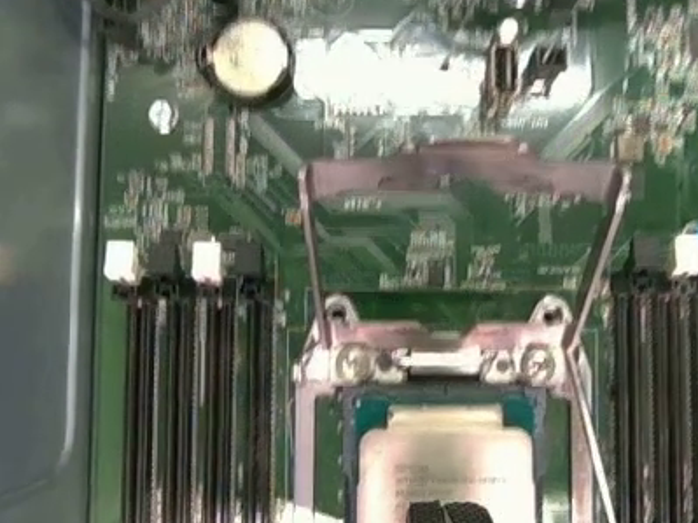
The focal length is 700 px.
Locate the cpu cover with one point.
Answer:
[459,163]

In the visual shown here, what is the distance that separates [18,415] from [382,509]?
0.279ft

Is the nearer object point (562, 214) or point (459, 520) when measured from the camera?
point (459, 520)

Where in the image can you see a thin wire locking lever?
(599, 453)

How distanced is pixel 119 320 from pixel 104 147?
4.6 centimetres

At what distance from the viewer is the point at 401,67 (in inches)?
7.29

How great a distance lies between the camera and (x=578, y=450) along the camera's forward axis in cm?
17.1

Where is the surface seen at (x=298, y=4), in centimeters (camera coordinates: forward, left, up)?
(18.8, 1.3, 6.9)

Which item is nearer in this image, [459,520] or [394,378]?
[459,520]

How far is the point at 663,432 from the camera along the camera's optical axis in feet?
0.560

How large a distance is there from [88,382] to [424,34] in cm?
12.6

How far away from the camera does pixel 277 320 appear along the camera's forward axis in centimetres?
18.1

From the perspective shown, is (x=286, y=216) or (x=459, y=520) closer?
(x=459, y=520)

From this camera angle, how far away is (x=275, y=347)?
0.180 m

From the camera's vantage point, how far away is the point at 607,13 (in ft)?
0.600

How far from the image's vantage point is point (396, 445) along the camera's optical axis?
170 millimetres

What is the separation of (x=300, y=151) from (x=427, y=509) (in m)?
0.095

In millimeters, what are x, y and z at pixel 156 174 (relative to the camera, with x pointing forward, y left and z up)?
(187, 50, 23)

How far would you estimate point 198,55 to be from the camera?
186mm
